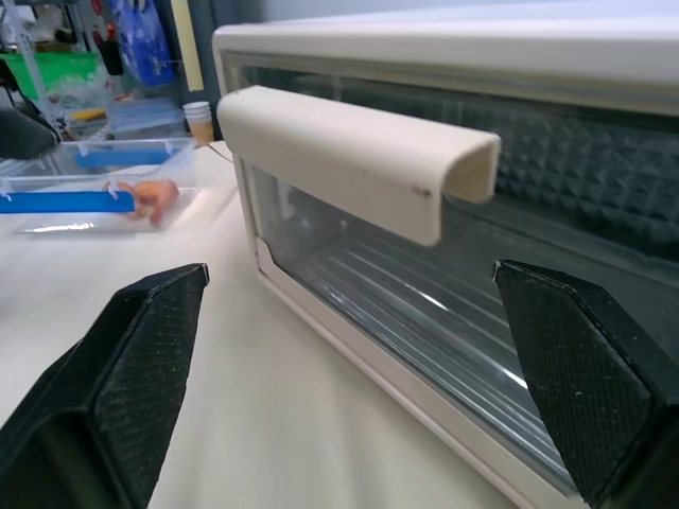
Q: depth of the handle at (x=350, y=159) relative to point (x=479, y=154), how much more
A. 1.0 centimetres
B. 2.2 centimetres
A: B
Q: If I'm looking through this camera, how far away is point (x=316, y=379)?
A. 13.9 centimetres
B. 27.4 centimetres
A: B
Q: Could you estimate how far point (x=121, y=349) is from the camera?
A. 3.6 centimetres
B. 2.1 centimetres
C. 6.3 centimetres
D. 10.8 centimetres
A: C
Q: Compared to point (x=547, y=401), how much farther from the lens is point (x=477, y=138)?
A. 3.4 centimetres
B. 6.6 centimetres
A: A
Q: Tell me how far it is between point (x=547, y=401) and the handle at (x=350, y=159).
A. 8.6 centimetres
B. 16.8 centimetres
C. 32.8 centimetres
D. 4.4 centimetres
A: A
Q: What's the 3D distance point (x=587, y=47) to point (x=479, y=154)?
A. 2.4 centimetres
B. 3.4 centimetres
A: B
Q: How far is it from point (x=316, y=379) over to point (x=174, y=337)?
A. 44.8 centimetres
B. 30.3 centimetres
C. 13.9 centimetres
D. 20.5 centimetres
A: D
